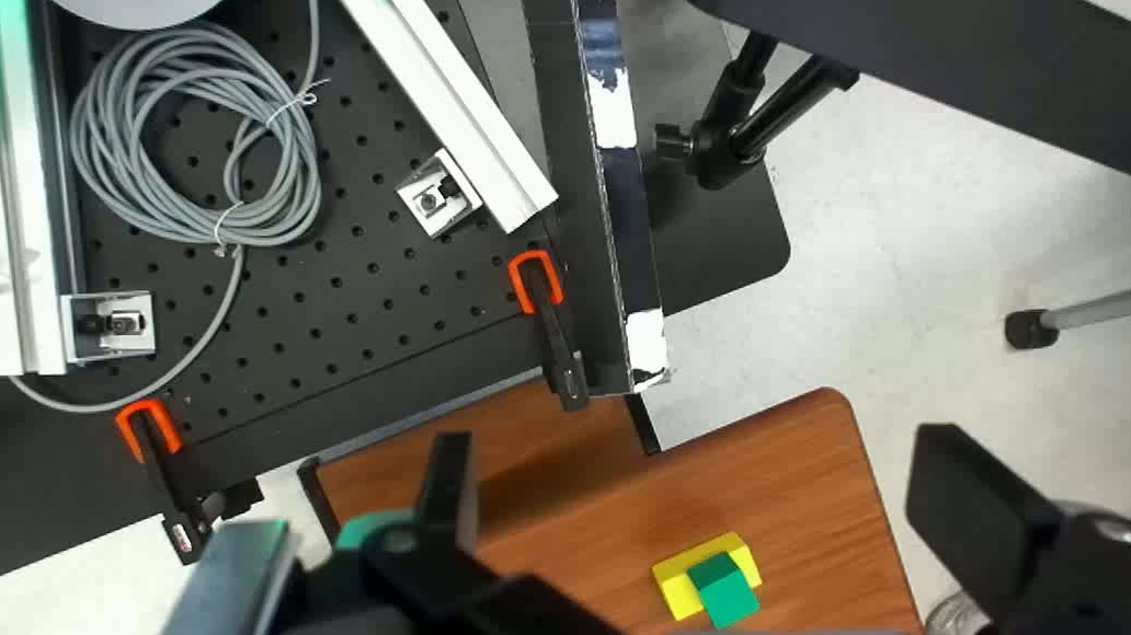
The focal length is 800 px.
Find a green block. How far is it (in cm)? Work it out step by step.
Location: (722, 589)
Edges: (708, 559), (739, 620)
Span in pixels = sqrt((739 - 708)^2 + (620 - 559)^2) = 68 px
Actual span ≈ 4.1 cm
Distance = focal length * actual span / span in pixels = 800 * 4.1 / 68 = 48.2 cm
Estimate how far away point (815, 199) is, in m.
1.277
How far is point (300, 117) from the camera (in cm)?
49.9
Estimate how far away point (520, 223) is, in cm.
50.4
